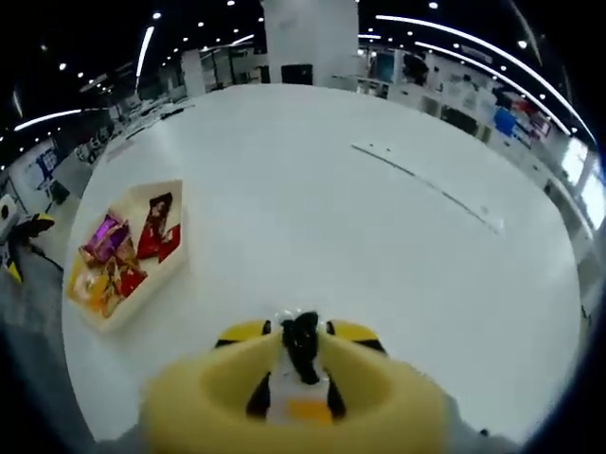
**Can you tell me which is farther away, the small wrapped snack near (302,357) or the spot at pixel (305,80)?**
The spot at pixel (305,80).

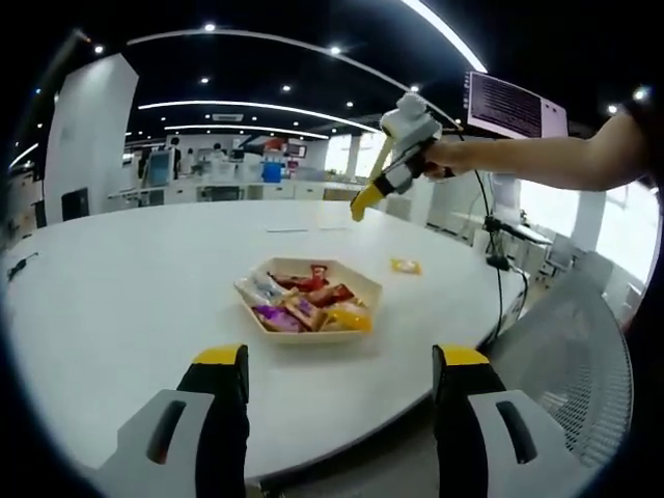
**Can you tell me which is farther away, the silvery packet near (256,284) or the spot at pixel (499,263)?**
The spot at pixel (499,263).

